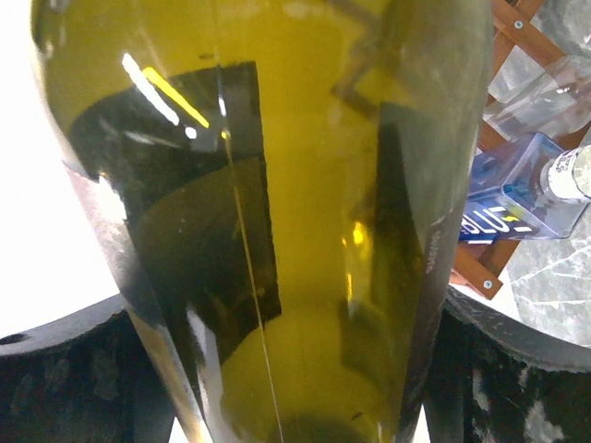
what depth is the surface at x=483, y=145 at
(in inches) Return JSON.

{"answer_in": 13.7}

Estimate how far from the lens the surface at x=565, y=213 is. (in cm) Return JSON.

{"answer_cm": 25.2}

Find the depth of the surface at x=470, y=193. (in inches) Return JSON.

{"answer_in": 12.0}

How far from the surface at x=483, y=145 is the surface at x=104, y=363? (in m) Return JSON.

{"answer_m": 0.351}

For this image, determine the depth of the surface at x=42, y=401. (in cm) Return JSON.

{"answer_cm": 6.4}

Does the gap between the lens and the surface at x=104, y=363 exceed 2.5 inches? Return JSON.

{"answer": true}

